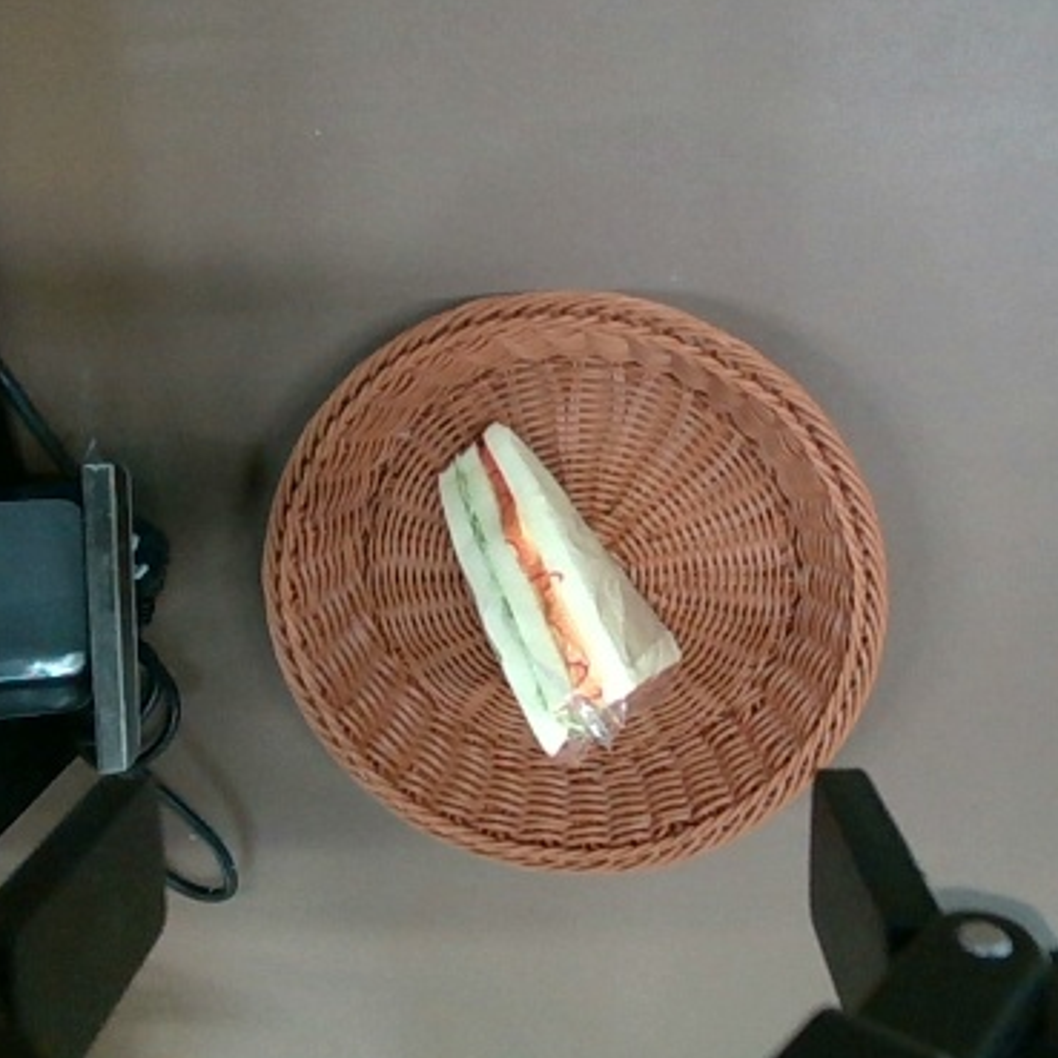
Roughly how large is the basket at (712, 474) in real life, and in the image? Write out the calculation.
Real span: about 28.9 cm
Opposite edges: (265, 582), (884, 582)
Span in the image = 884 - 265 = 619 px
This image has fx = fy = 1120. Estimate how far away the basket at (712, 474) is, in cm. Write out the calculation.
Distance = focal length * real span / span in the image = 1120 * 28.9 / 619 = 52.3 cm
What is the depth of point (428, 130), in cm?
52.2
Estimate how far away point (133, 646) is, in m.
0.515
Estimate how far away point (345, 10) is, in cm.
51.1
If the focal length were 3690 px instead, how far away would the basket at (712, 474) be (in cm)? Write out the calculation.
Distance = focal length * real span / span in the image = 3690 * 28.9 / 619 = 172.3 cm
